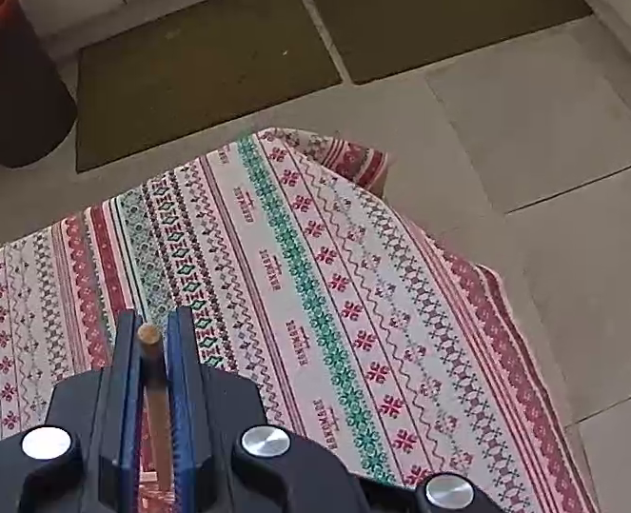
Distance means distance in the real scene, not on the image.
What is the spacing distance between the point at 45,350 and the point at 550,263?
611mm

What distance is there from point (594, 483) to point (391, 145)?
1.839 ft

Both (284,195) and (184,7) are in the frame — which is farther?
(184,7)

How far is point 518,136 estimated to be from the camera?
2.765 ft

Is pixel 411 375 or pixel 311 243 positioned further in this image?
pixel 311 243

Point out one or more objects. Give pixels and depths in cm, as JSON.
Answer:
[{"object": "patterned cloth", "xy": [357, 319], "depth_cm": 46.5}]

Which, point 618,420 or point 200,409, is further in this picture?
point 618,420

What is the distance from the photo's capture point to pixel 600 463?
0.599 metres

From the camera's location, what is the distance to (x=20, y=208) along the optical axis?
0.960 m

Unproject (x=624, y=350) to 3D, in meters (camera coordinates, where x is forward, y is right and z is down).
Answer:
(0.658, 0.395, 0.124)

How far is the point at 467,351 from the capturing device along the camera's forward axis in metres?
0.432

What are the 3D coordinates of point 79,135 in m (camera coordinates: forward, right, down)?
(1.028, -0.442, -0.227)

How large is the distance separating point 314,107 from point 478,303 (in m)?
0.584

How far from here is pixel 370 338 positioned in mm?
454

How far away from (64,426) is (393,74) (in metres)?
0.945

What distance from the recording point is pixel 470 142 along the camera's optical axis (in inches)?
33.70

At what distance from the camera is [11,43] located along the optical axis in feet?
2.740

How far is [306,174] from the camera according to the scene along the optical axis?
0.539m
